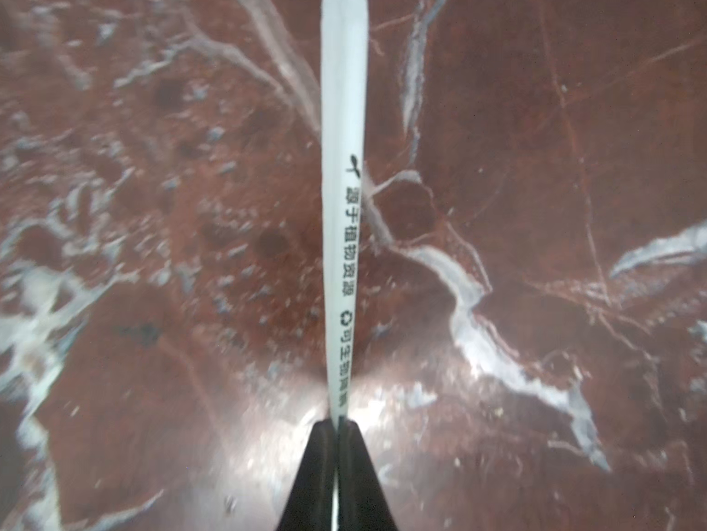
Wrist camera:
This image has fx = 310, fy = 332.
Estimate depth: the red marble table @ (569,131). (in cm) 10.5 centimeters
distance from camera to the spot at (576,223)? (in cm) 11.0 centimeters
Depth reading at the spot at (252,315)? (in cm) 10.8 centimeters
So is the spot at (697,72) further from the camera than 24 centimeters, would you say? No
Can you estimate how far the red marble table @ (569,131) is from the spot at (81,19)? (in cm) 15.8 centimeters
Estimate how far the spot at (573,468) lies from the spot at (576,223) in the physical scene. (in cm) 8.8 centimeters
